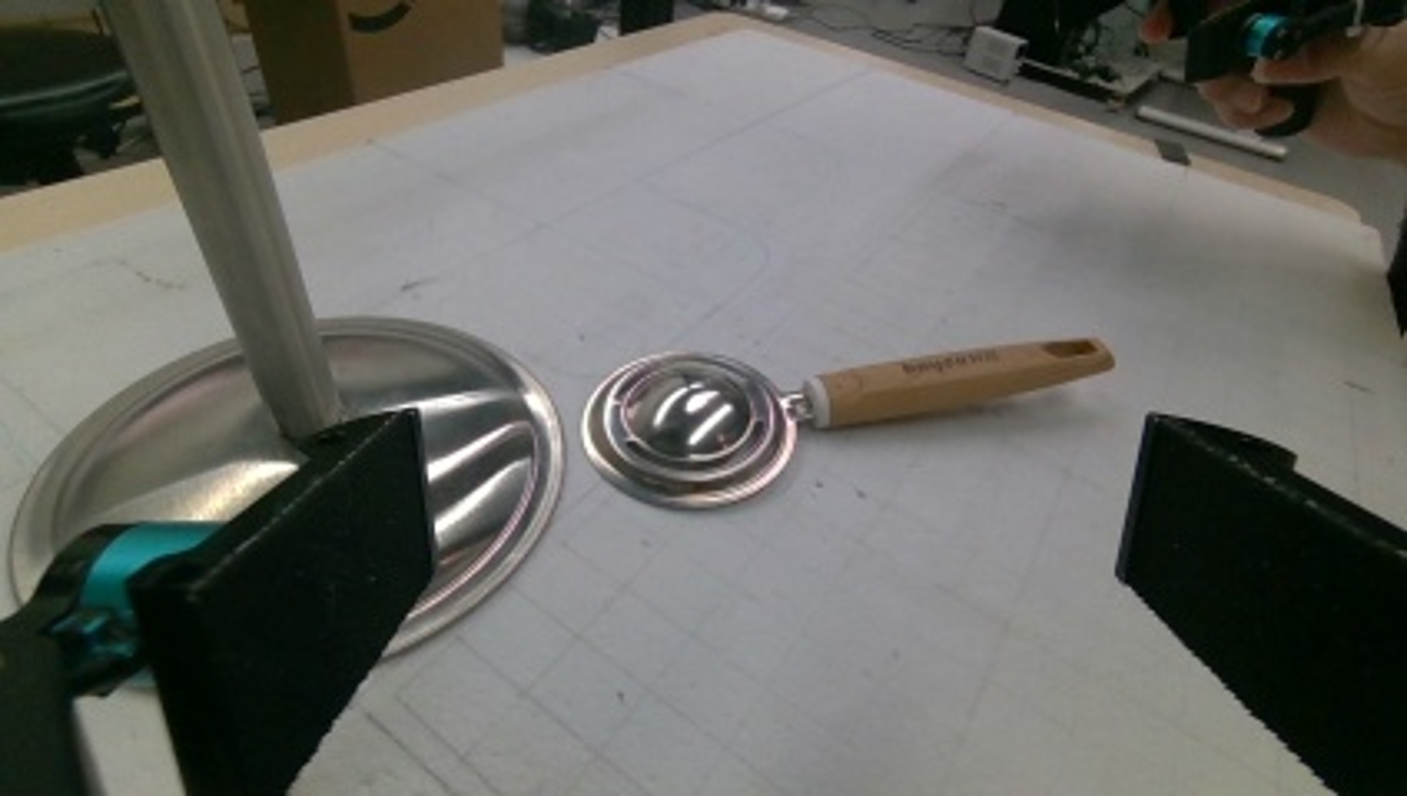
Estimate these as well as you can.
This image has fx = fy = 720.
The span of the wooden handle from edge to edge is 20mm.
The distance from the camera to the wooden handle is 262mm.
